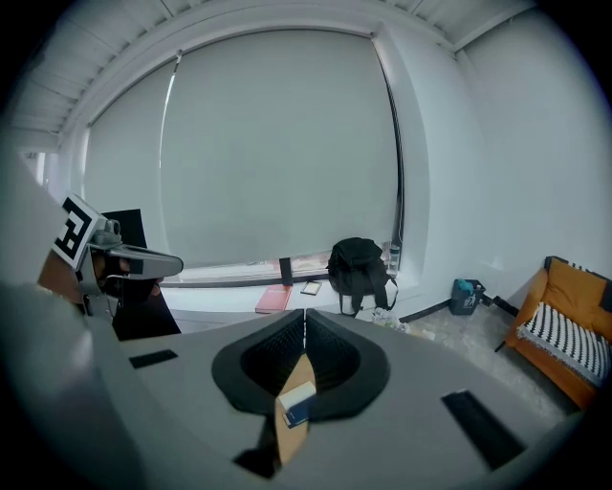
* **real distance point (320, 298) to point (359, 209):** 63.1 centimeters.
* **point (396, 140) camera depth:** 82.7 centimeters.
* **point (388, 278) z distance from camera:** 80.9 centimeters.
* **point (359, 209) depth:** 92.9 centimeters.
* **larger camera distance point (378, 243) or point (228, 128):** Point (378, 243).
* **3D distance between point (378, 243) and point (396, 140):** 78.9 centimeters.
